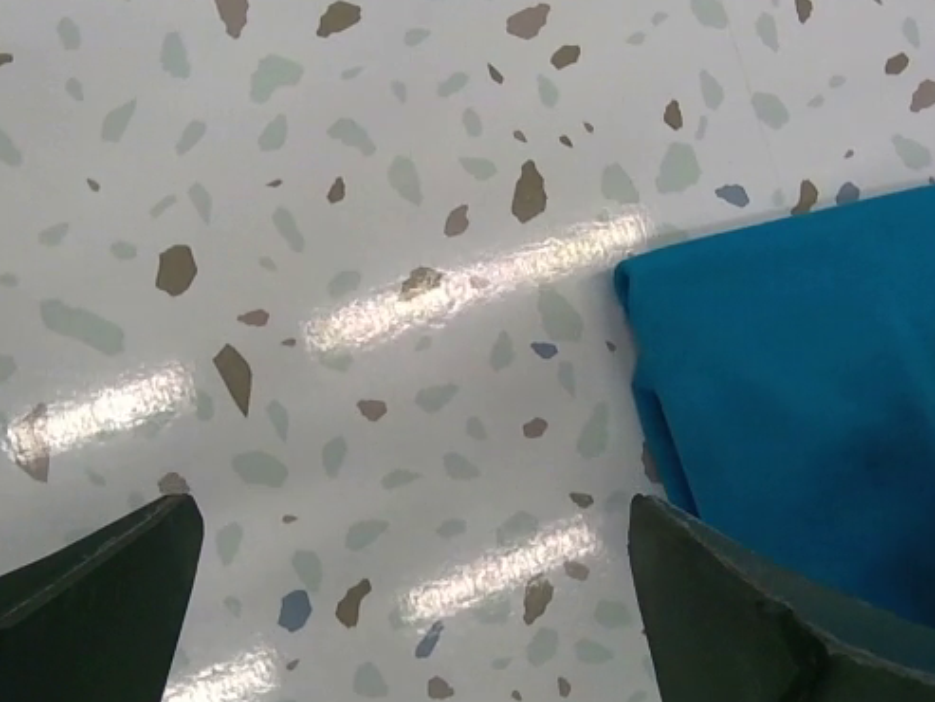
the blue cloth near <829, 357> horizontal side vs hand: right
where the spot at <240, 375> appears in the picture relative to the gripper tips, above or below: above
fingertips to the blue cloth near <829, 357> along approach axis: 5.3 inches
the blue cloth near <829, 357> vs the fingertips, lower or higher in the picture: higher
